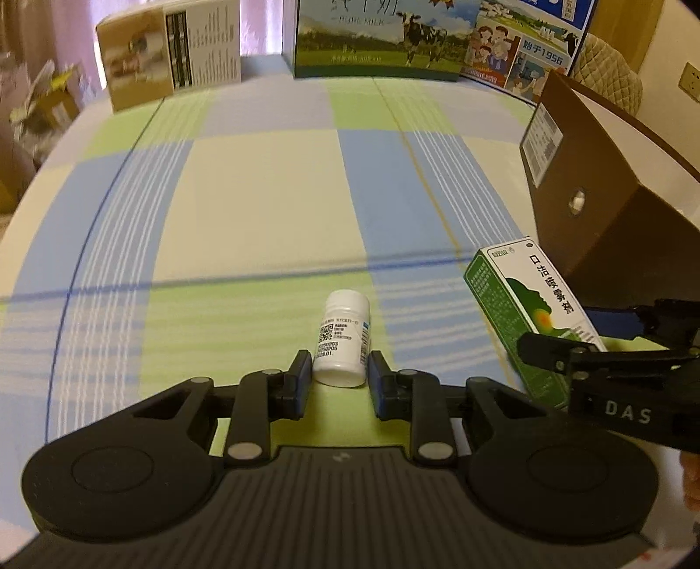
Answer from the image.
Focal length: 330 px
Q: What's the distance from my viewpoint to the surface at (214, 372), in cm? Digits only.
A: 16.3
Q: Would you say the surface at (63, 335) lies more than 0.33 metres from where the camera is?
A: No
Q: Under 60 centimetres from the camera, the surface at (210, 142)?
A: Yes
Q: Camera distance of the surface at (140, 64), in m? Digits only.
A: 0.278
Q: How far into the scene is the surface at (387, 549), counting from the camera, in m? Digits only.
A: 0.036
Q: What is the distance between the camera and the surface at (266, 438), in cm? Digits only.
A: 6.6
